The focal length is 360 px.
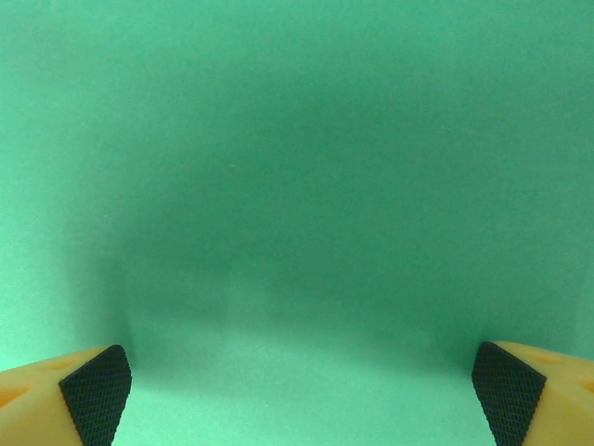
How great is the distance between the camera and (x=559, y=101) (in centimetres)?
7.4

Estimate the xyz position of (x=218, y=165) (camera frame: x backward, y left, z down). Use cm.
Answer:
(-8.2, 1.8, -1.3)

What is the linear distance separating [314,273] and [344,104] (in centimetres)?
4.0

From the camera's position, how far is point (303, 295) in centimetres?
9.0

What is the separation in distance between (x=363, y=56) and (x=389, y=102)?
1.1cm

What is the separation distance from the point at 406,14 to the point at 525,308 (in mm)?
73

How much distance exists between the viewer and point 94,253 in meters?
0.09

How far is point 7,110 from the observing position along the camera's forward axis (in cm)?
8.0

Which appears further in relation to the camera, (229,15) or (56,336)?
(56,336)

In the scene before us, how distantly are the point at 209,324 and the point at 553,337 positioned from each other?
0.09 meters

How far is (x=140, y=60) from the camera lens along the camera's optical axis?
3.00 inches

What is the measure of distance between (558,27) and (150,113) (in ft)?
0.28

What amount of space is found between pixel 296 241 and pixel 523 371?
5.5 cm

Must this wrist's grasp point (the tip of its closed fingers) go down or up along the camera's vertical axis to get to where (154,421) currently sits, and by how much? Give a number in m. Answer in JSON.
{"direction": "down", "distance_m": 0.022}

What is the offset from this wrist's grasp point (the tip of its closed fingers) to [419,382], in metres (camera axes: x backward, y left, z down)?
(-0.002, -0.031, 0.007)

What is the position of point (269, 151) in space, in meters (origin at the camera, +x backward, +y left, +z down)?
(-0.080, 0.006, -0.016)

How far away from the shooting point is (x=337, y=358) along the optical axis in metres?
0.10

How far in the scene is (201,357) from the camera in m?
0.10

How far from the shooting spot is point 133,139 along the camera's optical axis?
81 millimetres

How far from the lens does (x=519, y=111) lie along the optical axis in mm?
75

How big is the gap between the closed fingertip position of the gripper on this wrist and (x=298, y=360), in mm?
3

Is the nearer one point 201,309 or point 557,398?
point 557,398

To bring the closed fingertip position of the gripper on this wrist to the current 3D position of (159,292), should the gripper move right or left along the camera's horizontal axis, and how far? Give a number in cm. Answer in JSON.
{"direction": "left", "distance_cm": 3.6}

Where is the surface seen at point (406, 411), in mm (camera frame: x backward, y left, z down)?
(-98, -30, 51)
